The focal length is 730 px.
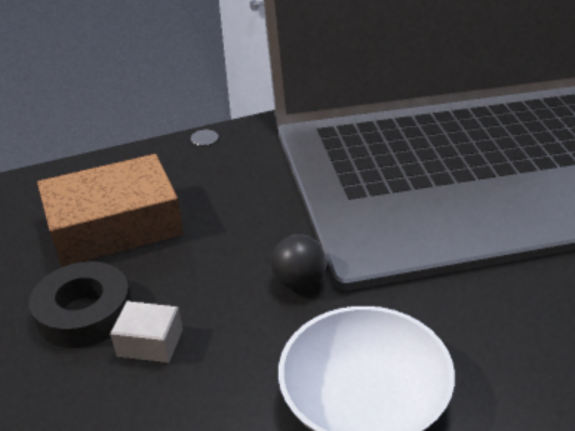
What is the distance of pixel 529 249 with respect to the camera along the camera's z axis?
54.0 centimetres

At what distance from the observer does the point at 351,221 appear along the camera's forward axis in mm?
572

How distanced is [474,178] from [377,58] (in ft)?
0.507

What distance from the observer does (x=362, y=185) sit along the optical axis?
0.608 m

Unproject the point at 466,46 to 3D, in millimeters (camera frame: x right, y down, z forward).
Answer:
(170, -161, 694)

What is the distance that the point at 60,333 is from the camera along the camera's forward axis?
489 millimetres

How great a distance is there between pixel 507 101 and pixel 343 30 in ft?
0.586

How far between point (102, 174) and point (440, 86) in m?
0.327

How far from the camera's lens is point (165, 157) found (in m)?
0.672

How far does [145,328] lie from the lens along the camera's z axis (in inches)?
18.70

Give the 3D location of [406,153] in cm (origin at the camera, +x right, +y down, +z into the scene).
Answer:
(10.5, -5.5, 64.2)

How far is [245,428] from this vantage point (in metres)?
0.440

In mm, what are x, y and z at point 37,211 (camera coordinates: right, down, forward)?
(-204, -3, 617)

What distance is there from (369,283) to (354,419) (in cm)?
11.8

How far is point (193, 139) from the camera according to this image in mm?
690

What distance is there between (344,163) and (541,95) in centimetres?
23.1

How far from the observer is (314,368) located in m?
0.463
